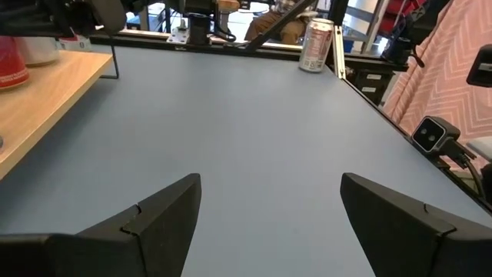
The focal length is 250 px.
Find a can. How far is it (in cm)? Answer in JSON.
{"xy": [318, 38], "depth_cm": 60.6}
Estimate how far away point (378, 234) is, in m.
0.08
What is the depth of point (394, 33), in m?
0.77
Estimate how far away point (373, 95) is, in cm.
83.1
